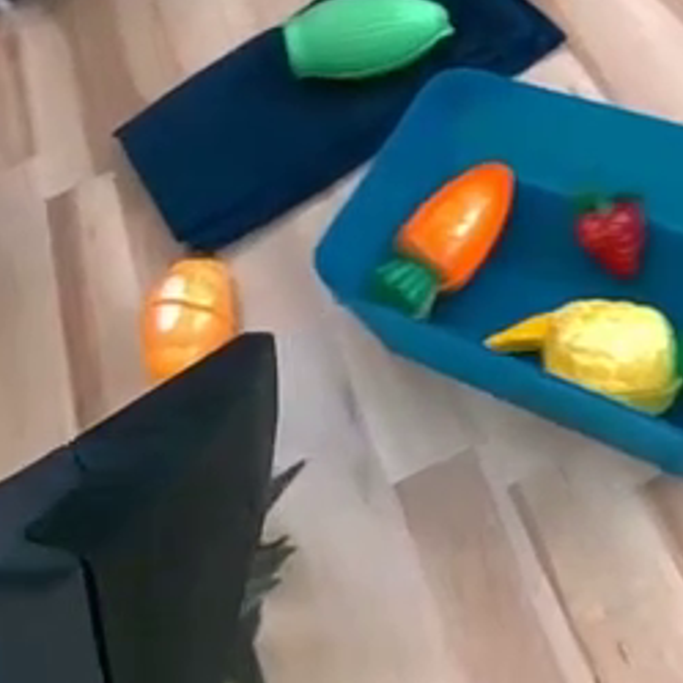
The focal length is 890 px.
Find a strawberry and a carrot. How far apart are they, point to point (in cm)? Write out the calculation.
Strawberry: pixel (607, 226), depth ≈ 39.5 cm
Carrot: pixel (442, 245), depth ≈ 40.1 cm
Gap across the image ≈ 7.3 cm
Depth gap = 40.1 − 39.5 = 0.6 cm
Distance = √(gap across the image² + depth gap²) = √(7.3² + 0.6²) = 7.3 cm
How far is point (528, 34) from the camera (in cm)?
49.5
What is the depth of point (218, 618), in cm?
8.4
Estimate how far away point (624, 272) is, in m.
0.401
